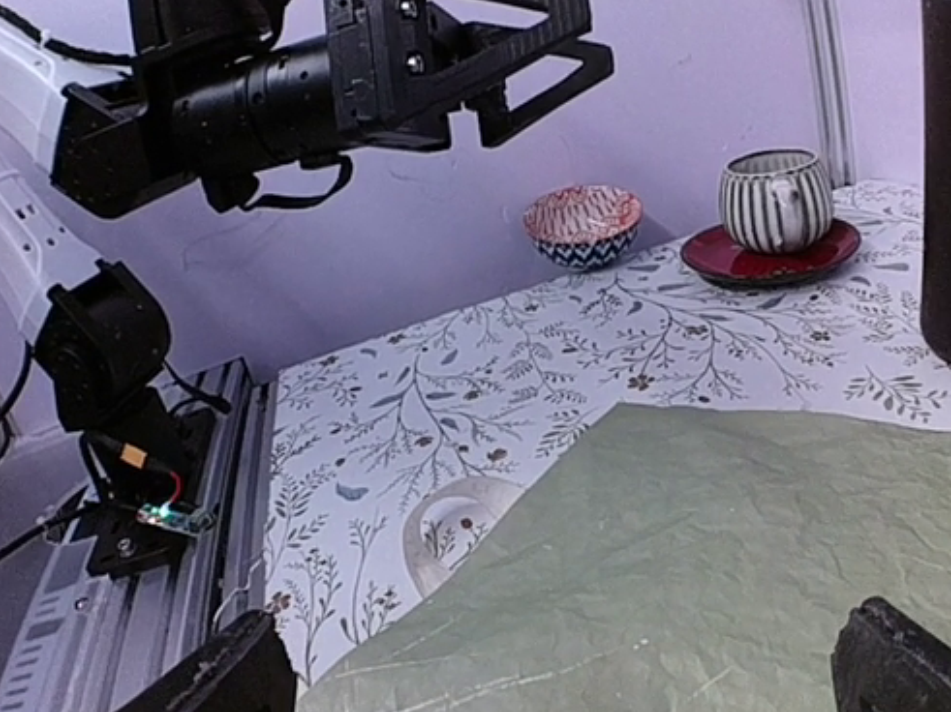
[request] Edge to edge, how wide is the small patterned bowl? Reply in plain English.
[reply] About 10.8 cm across.
[request] which one closer to camera, the small patterned bowl or the striped cup? Reply in plain English.
[reply] The striped cup, I think.
